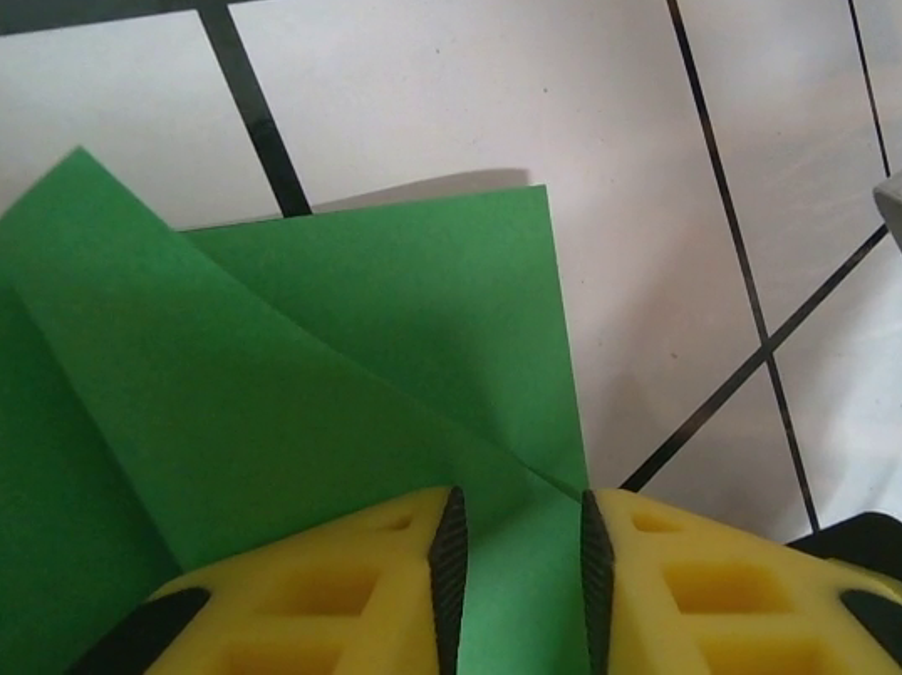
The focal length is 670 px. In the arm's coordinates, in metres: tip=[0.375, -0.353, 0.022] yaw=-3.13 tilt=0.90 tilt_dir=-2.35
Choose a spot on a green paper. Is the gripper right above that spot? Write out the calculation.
Green paper: pixel (317, 376)
Spot straight below the gripper: (476, 505)
Offset right in the image ≈ -0.027 m
Offset up in the image ≈ 0.020 m
Image right, in the arm's axes = (cos(yaw), sin(yaw)) = (cos(-3.13), sin(-3.13)) = (-1.000, -0.012)
Image up, in the arm's axes = (-sin(yaw), cos(yaw)) = (0.012, -1.000)
Move = offset right × image right + offset up × image up = -0.027 × (-1.000, -0.012) + 0.020 × (0.012, -1.000) = (0.027, -0.020) m
Goal = tip + move = (0.375, -0.353) + (0.027, -0.020) = (0.402, -0.373) m
Length of the move = √(0.027² + (-0.020)²) = 0.034 m
Lined up (within 0.02 m)? 0.034 ≥ 0.02, so no
